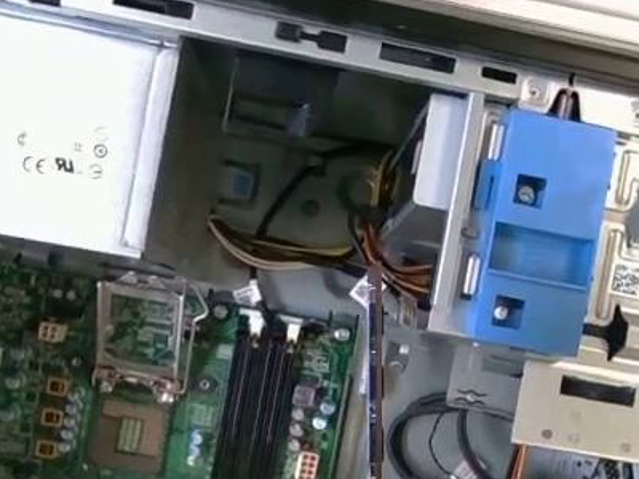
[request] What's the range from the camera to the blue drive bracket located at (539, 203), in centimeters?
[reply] 22.2 cm
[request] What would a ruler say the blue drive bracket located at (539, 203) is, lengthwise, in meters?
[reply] 0.081 m
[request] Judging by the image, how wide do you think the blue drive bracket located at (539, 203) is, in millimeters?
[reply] 43 mm
